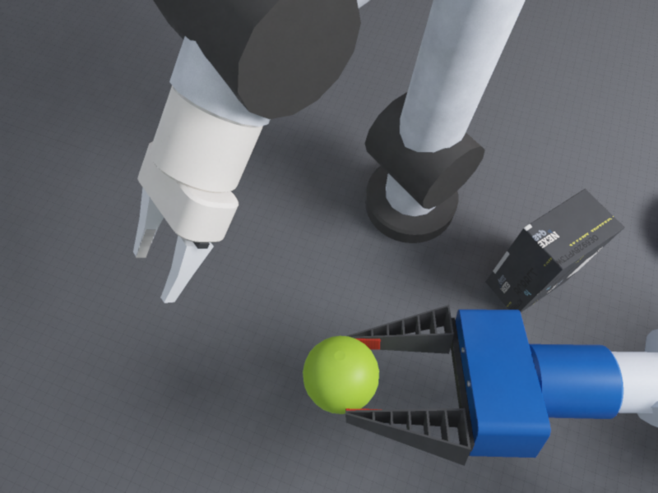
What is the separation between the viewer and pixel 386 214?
0.73 m

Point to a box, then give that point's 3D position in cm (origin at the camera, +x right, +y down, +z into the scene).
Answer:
(552, 251), at (24.7, 0.5, 56.3)

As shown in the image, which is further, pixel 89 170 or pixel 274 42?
pixel 89 170

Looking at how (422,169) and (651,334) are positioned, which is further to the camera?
(422,169)

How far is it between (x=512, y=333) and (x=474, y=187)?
1.231 feet

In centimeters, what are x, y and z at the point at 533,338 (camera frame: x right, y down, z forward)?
(27.7, 12.4, 68.9)

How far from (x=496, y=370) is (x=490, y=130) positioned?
1.696 ft

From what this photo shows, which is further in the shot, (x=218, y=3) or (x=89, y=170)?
(x=89, y=170)

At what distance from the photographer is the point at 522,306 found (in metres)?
0.67

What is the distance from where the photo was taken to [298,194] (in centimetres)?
79.3

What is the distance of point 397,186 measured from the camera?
2.254 feet

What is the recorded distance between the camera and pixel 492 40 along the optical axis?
470 millimetres

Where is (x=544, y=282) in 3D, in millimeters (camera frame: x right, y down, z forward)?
(252, 42, 597)

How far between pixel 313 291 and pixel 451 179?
24.4cm

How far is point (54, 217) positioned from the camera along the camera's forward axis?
780 mm

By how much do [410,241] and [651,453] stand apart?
0.40 m

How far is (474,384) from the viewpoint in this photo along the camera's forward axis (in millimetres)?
433

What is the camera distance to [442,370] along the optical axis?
671 mm
